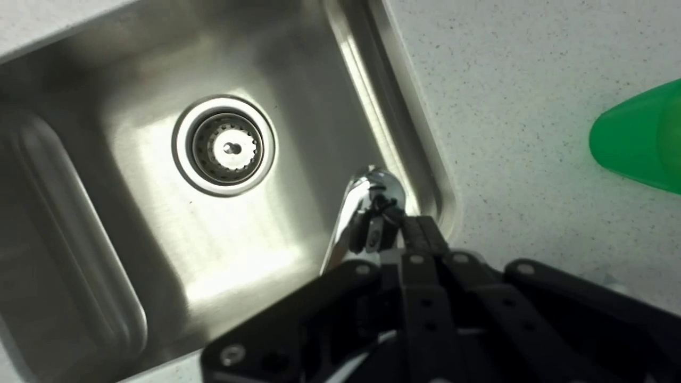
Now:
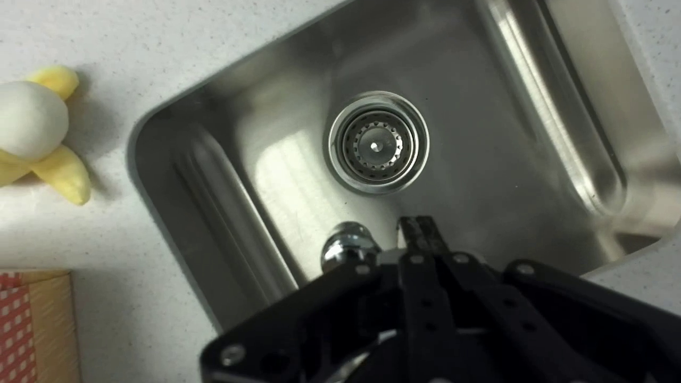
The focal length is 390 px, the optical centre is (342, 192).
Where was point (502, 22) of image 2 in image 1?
[344, 44]
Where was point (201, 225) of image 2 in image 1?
[18, 213]
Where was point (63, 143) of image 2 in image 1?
out of view
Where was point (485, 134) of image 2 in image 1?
[329, 147]
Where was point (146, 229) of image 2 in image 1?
out of view
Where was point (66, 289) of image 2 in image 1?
out of view
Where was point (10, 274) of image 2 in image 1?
out of view
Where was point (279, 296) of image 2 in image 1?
[108, 293]
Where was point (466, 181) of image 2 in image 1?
[311, 190]
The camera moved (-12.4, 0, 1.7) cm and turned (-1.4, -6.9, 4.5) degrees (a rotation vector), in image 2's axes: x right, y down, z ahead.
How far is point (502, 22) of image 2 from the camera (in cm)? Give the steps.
In image 1: (344, 44)
Lens distortion: small
With the camera's turn undone = (344, 44) rotated by (1.4, 6.9, -4.5) degrees = (379, 30)
Disparity in x = 379 - 502 = -123 px
Pixels from centre = 379 - 342 = 37 px
Depth = (focal length * move right - pixels from centre * move ahead) / disparity = (390 * (-12.4) - 37 * 1.7) / (-123) = (-4836 - 62.9) / (-123) = -4898.9 / (-123) = 39.8 cm
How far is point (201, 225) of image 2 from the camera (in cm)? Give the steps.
In image 1: (18, 213)
Lens distortion: small
With the camera's turn undone = (18, 213) rotated by (1.4, 6.9, -4.5) degrees = (93, 224)
Disparity in x = 93 - 201 = -108 px
Pixels from centre = 93 - 342 = -249 px
Depth = (focal length * move right - pixels from centre * move ahead) / disparity = (390 * (-12.4) - (-249) * 1.7) / (-108) = (-4836 - (-423.3)) / (-108) = -4412.7 / (-108) = 40.9 cm
